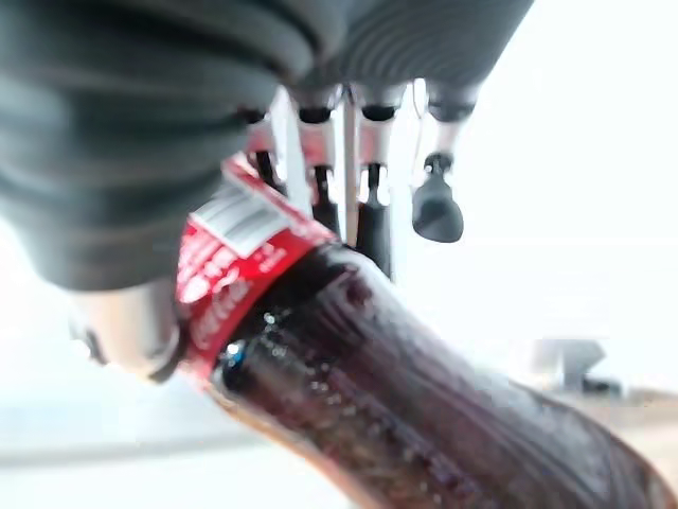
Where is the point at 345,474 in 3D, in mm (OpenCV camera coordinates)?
(7, 58, 95)

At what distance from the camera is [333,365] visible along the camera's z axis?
0.094 metres

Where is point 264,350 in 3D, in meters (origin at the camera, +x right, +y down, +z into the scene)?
(-0.017, 0.023, 0.095)

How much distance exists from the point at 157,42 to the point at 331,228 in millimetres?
128

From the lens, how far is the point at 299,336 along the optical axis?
96mm

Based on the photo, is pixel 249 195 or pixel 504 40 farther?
pixel 249 195

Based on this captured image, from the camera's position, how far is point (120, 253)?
6.3 cm

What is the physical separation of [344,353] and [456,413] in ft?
0.112

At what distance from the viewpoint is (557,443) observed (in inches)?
3.58

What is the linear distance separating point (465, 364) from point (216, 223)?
0.087 metres

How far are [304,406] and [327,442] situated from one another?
12 millimetres

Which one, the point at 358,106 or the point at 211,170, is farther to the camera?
the point at 358,106

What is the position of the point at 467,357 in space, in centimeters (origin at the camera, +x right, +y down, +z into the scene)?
(4.4, 2.7, 10.2)

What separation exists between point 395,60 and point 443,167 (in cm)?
7.5

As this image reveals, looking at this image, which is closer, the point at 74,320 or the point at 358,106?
the point at 74,320

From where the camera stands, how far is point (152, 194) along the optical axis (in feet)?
0.185

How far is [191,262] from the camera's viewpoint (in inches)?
4.02

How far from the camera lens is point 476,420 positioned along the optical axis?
3.60 inches

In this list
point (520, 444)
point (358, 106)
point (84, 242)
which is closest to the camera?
point (84, 242)

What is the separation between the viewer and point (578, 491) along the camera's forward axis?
86mm

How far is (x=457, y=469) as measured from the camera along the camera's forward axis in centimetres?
8.8

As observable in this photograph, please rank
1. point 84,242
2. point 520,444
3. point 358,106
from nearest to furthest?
point 84,242, point 520,444, point 358,106

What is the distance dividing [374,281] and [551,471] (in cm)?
6.8
